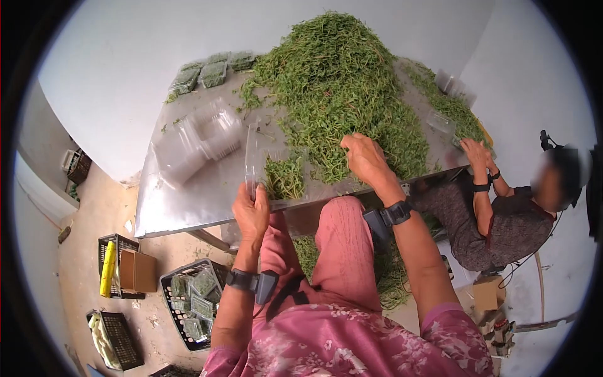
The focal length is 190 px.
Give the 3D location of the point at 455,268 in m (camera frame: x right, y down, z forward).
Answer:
(0.735, 0.373, 0.706)

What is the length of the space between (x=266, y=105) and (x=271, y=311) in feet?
1.951

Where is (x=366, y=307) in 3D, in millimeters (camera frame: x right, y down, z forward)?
(138, 272, 391)

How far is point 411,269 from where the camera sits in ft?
1.011

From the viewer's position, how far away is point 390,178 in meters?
0.323

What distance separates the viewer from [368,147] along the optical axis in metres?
0.342

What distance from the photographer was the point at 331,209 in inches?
16.88

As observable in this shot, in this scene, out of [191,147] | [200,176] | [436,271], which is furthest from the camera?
[200,176]

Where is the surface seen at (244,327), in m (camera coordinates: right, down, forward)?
(-0.119, 0.248, 0.282)

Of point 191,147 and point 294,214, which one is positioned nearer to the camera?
point 191,147

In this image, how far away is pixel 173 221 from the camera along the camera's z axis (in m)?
0.379

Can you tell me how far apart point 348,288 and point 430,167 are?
0.427 m

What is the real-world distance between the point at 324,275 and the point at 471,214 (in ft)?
2.332

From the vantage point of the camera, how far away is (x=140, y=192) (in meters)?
0.403

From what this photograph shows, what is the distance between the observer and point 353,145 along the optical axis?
35.4cm

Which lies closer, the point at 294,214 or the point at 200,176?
the point at 200,176

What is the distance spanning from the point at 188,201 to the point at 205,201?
0.047m

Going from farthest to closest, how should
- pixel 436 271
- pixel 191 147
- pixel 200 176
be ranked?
pixel 200 176 → pixel 191 147 → pixel 436 271

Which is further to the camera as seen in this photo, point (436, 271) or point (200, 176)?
point (200, 176)

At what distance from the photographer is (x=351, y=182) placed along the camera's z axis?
0.457 metres

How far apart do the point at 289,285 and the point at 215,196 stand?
13.07 inches

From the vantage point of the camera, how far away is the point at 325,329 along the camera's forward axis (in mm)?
250

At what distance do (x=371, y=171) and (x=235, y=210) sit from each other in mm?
263
